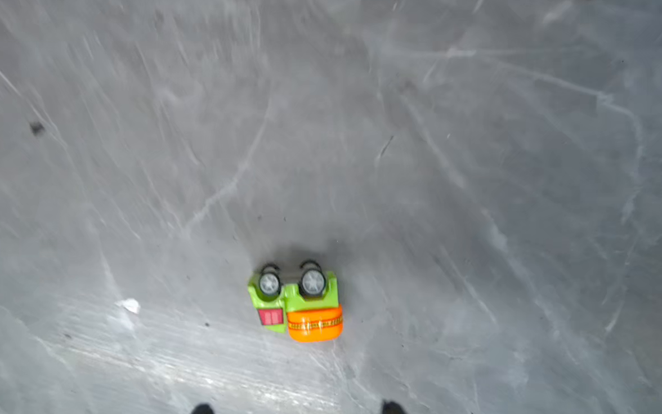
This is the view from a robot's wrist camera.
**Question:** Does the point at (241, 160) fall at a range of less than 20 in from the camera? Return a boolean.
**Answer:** True

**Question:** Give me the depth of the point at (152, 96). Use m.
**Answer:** 0.211 m or so.

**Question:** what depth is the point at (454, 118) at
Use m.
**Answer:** About 0.228 m from the camera.

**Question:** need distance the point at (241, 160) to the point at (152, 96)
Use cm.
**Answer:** 6.2 cm or so.

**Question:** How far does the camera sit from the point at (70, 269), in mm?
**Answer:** Approximately 206 mm.

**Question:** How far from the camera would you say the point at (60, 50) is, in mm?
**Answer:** Depth: 206 mm.

